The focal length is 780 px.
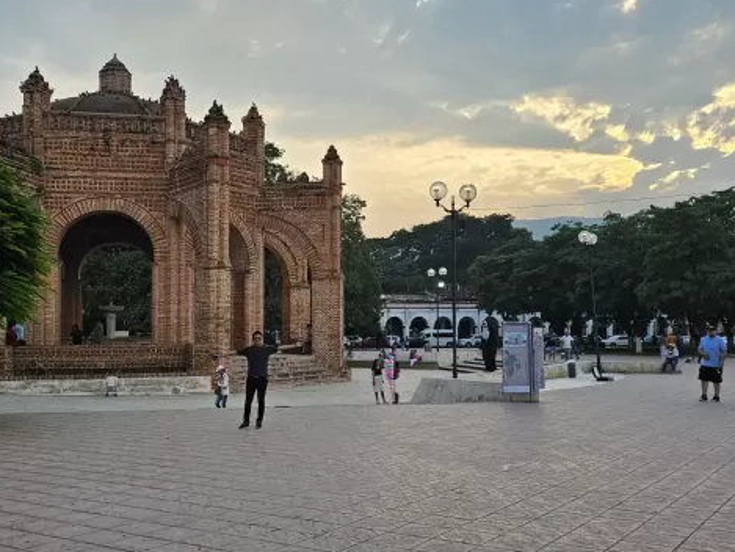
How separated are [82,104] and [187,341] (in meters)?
9.33

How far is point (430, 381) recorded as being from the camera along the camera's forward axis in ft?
58.7

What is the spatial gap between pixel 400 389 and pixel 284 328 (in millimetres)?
6426

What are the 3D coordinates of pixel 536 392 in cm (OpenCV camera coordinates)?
(309, 216, 1465)

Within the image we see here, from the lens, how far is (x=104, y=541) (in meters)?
4.85

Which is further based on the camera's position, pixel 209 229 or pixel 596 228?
pixel 596 228

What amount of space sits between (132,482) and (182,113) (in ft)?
60.3

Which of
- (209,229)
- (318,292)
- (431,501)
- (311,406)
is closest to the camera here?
(431,501)

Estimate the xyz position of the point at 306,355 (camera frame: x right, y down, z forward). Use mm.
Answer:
(-1979, 2537, 24794)

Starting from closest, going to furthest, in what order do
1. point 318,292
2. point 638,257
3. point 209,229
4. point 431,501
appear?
point 431,501, point 209,229, point 318,292, point 638,257

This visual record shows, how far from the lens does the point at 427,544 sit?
4.88 metres

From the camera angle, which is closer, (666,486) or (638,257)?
(666,486)

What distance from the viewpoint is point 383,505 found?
5970 millimetres

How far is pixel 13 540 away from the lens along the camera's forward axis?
4848 mm

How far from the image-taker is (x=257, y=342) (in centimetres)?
1144

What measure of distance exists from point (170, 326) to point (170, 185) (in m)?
4.09

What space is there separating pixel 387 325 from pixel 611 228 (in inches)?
1312

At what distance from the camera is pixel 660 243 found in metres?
39.6

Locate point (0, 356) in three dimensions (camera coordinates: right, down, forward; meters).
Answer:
(-8.94, 1.96, 18.23)

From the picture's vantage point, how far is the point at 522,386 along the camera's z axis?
47.8ft

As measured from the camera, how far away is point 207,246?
20.3 metres

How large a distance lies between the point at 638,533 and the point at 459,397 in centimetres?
1140

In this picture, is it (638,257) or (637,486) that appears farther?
(638,257)
